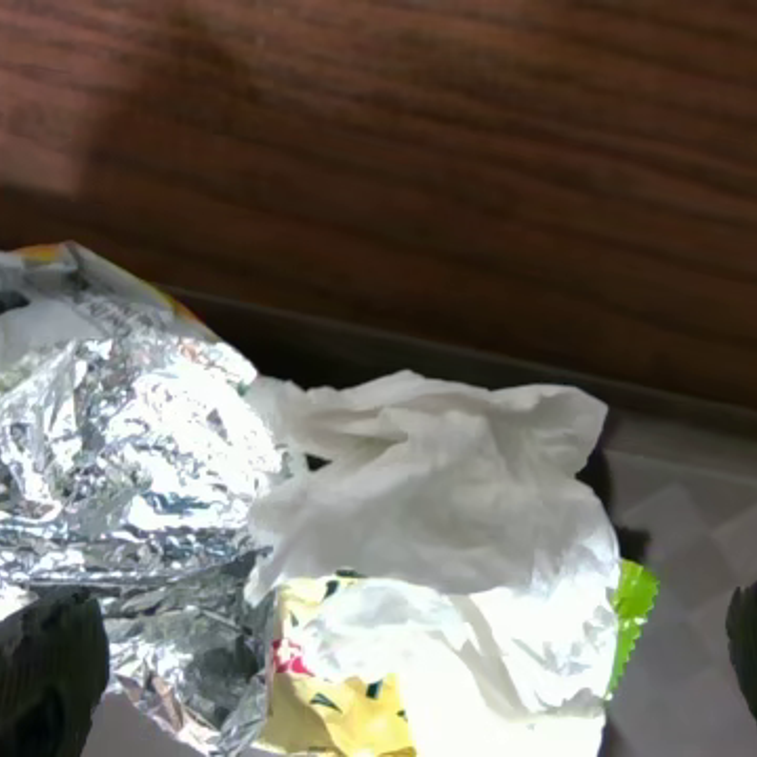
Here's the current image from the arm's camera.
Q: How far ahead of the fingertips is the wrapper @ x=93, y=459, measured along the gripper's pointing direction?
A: around 0.6 in
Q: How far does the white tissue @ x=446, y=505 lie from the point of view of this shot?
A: around 3.8 in
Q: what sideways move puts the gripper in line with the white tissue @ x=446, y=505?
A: right by 0.2 in
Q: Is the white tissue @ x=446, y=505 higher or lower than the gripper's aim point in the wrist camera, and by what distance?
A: up by 0.5 in
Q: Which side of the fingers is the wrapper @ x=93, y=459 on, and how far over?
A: left by 1.8 in
